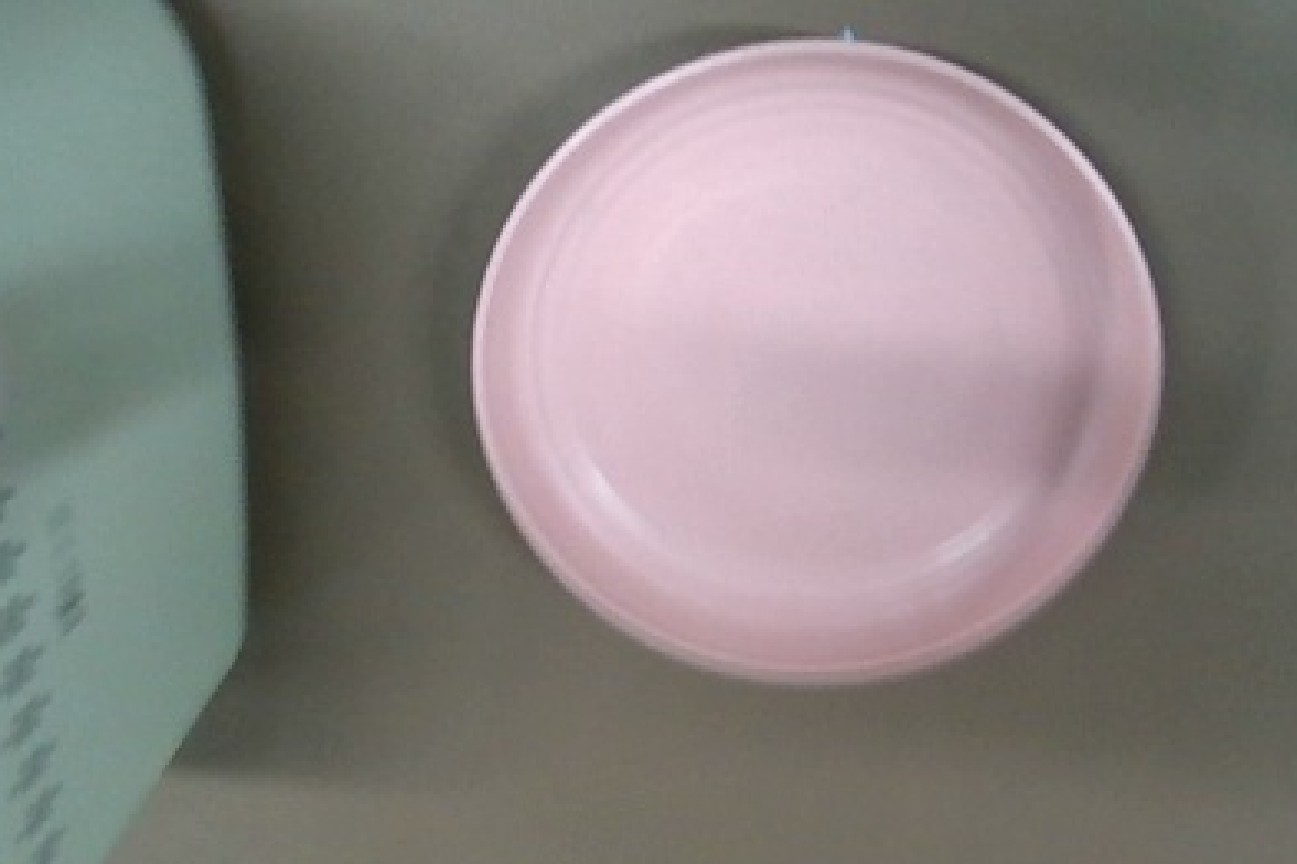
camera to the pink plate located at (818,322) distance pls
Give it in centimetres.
roughly 38.0 centimetres
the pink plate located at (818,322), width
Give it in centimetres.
roughly 20.0 centimetres
